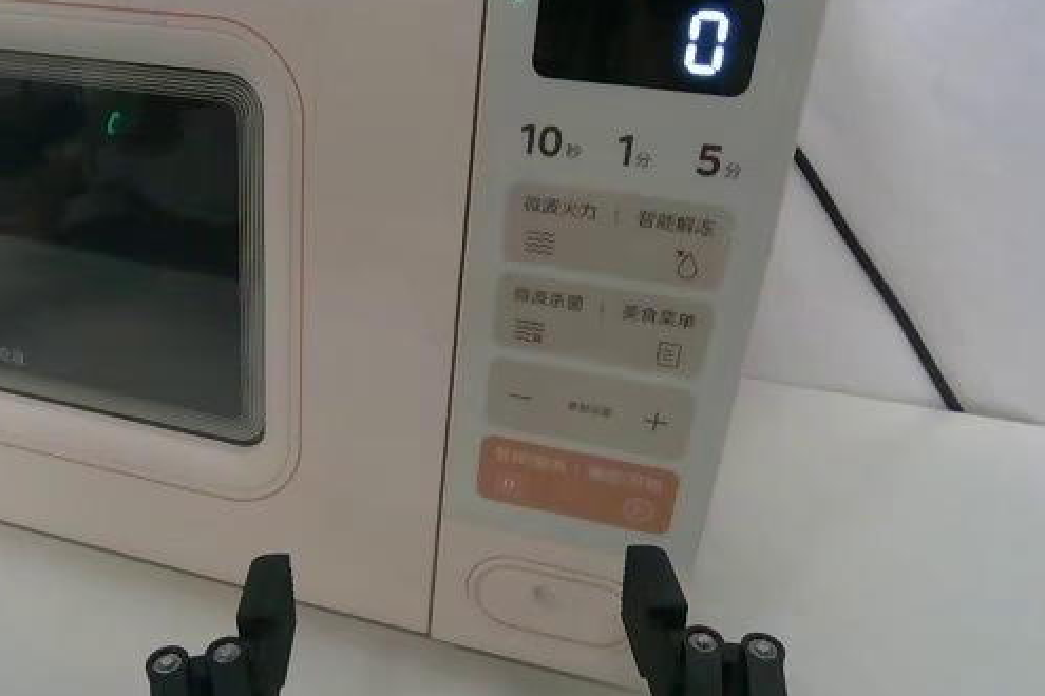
- sensor-to-wide cream button at x=558, y=589 distance: 27 cm
- the orange key at x=579, y=486 length: 6 cm
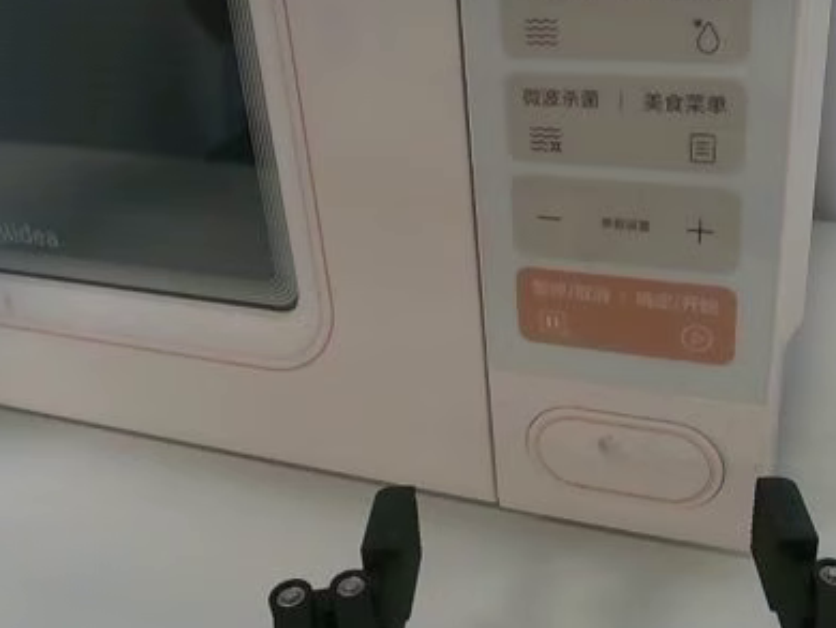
- sensor-to-button at x=627, y=459 distance: 25 cm
- the button at x=627, y=459 length: 6 cm
